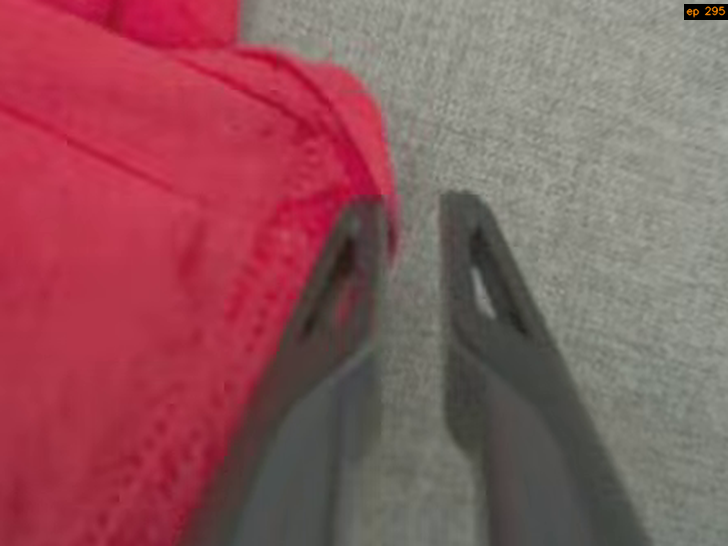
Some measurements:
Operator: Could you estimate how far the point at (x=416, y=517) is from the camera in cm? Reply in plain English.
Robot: Roughly 13.2 cm.
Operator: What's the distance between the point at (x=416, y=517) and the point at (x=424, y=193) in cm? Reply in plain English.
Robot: Somewhere around 5.0 cm.
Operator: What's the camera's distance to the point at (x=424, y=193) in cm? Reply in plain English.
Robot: I'd say 12.9 cm.
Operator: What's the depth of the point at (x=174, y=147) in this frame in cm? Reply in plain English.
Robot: 11.7 cm or so.
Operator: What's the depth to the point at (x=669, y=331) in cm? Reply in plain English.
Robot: Somewhere near 13.4 cm.
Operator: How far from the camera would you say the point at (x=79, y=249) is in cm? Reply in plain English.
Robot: Maybe 11.3 cm.
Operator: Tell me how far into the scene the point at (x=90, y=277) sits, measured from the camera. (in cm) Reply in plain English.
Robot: The depth is 11.1 cm.
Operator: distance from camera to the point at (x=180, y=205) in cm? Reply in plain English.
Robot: The point at (x=180, y=205) sits about 11.8 cm away.
